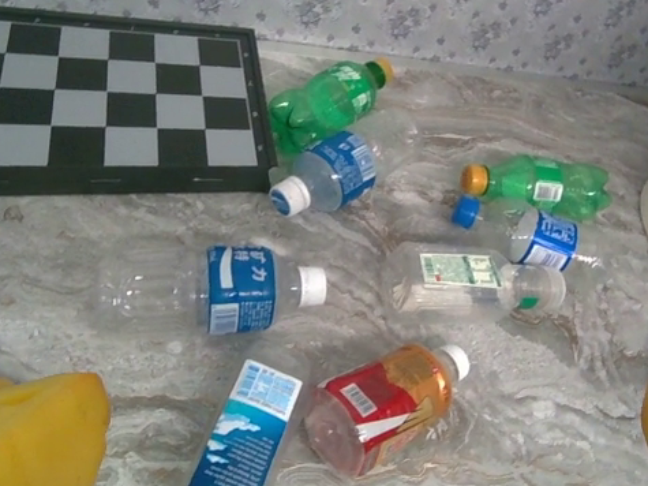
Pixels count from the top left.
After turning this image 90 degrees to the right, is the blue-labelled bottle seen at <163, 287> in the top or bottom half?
top
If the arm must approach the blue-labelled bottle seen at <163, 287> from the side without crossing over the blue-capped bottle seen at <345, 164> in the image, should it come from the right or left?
left
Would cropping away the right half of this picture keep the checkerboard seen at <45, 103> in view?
yes
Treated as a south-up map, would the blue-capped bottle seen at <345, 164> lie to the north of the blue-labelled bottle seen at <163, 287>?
no
